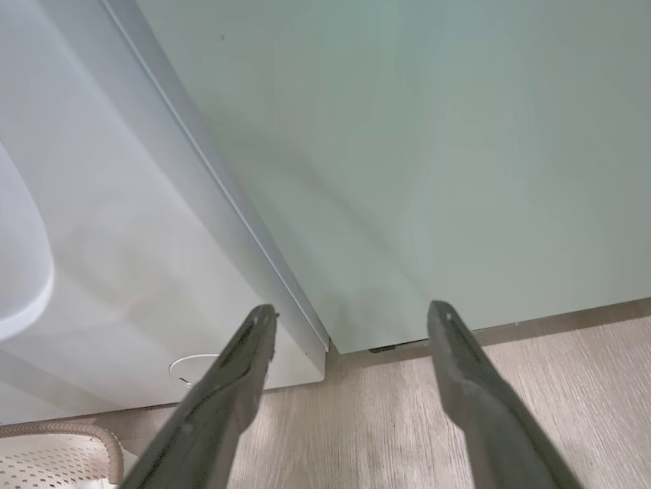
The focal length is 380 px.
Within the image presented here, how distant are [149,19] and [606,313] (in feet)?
1.797

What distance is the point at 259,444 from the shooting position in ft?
1.537

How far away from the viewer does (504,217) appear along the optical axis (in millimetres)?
274

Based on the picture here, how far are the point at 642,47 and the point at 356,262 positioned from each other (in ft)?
0.733

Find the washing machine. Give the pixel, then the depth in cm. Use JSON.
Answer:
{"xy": [89, 208], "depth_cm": 25.5}

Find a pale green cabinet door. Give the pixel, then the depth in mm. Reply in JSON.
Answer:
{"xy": [471, 131], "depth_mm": 223}

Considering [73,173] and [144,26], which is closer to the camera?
[144,26]

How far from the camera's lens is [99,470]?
431 mm

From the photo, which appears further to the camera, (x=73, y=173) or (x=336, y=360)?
(x=336, y=360)

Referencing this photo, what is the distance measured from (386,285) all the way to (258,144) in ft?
0.557

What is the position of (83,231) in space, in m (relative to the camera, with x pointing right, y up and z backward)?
(-0.170, 0.009, -0.270)

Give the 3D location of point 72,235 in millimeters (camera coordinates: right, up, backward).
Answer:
(-180, 6, -274)

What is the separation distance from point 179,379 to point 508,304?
15.16 inches

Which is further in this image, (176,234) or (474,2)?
(176,234)

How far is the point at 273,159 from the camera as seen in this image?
0.235m

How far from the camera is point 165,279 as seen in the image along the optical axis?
0.311 m

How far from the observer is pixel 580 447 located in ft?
1.182

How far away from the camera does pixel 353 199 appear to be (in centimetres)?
25.9

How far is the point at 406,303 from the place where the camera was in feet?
1.152
